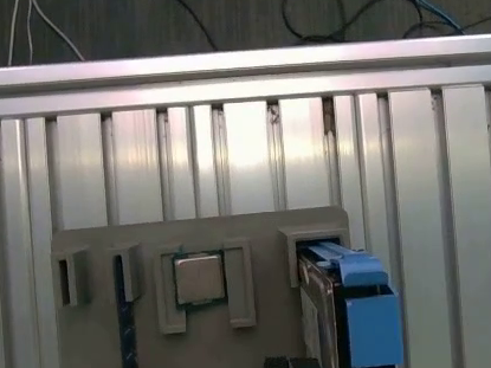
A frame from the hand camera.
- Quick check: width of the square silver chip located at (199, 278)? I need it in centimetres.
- Probably around 3.2 centimetres.
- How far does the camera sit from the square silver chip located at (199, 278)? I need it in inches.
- About 12.5 inches from the camera.
